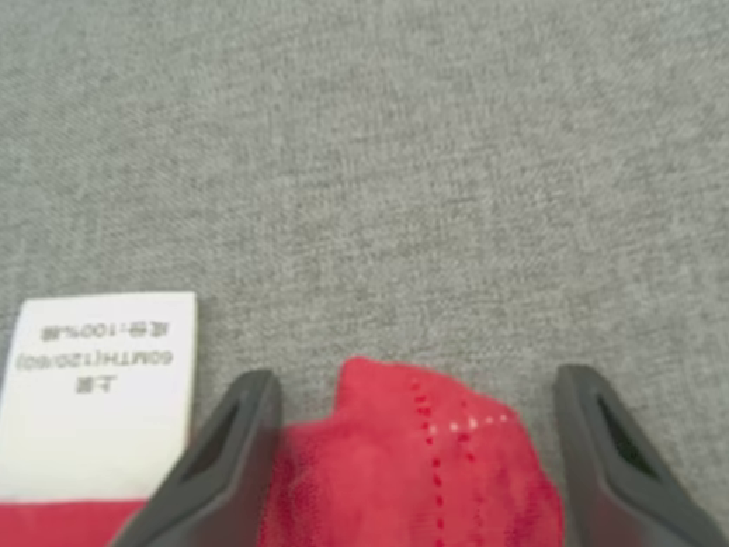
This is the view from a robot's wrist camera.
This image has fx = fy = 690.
Looking at this photo, is the point at [181, 82] farther from the camera than the point at [436, 456]? True or false? Answer: true
Along the viewing direction, how far away is the point at [371, 508]? Answer: 89 mm
What distance is the point at [107, 332] from the camera at? Answer: 110 mm
distance camera the point at [354, 352] Answer: 103 mm
